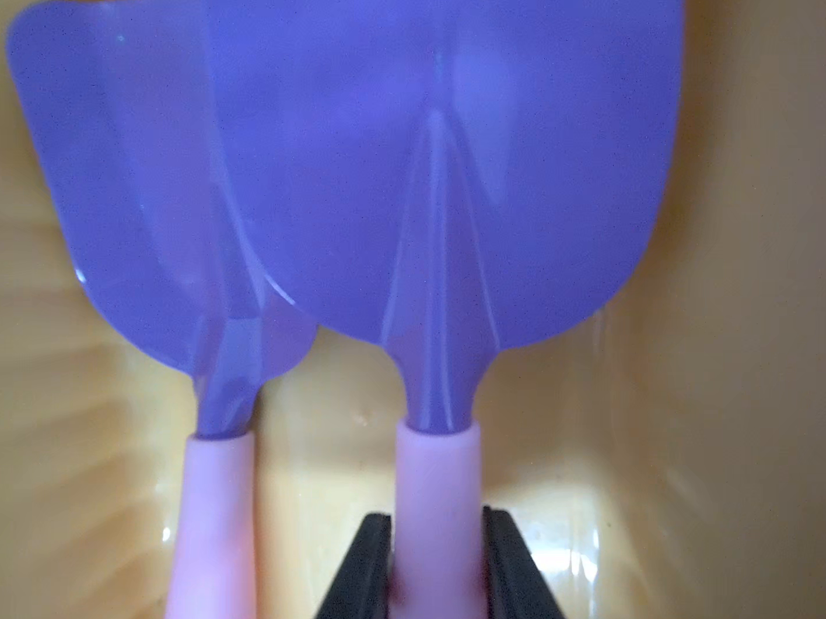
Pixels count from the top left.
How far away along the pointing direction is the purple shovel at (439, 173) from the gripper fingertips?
roughly 0.016m
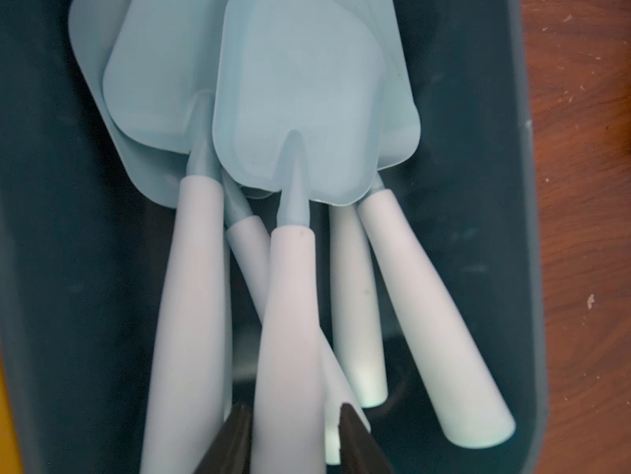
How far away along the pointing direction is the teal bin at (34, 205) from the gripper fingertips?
roughly 0.007m
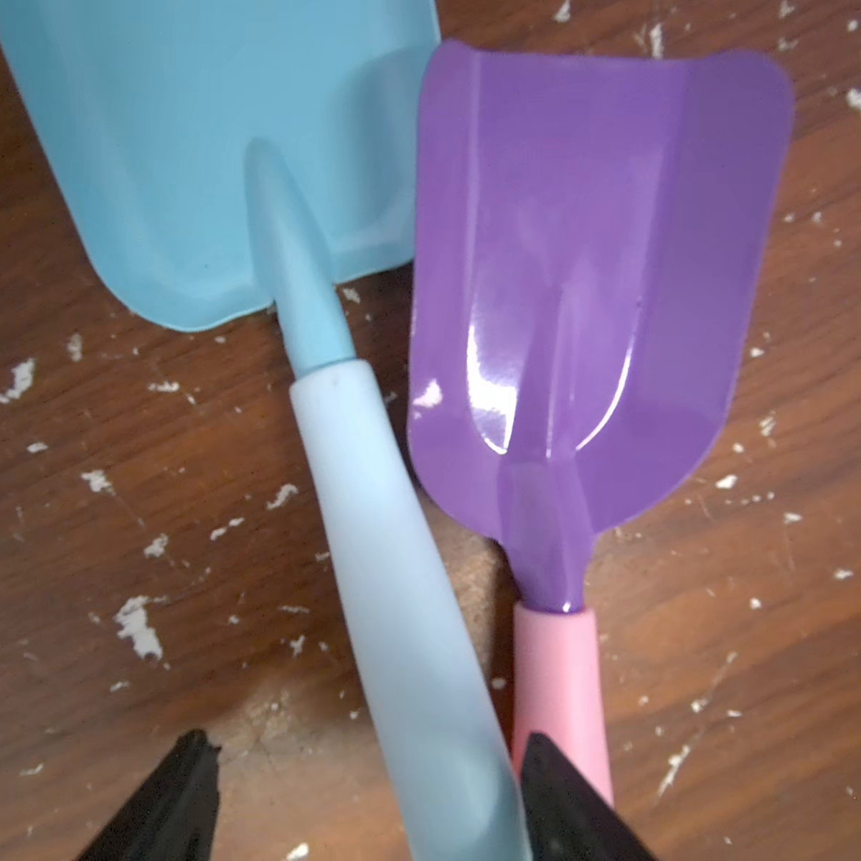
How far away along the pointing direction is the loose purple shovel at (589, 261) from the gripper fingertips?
roughly 0.046m
